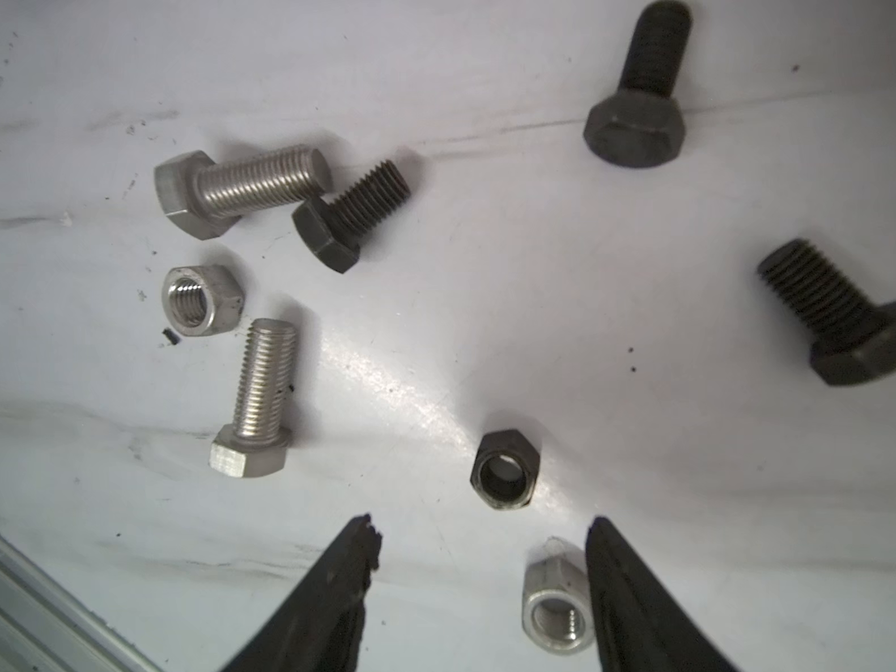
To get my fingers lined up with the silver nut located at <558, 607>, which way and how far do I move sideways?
About 3.0 centimeters right.
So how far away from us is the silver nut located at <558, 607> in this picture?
Approximately 13.1 centimeters.
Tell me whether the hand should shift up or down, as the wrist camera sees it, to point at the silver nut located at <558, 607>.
Go down.
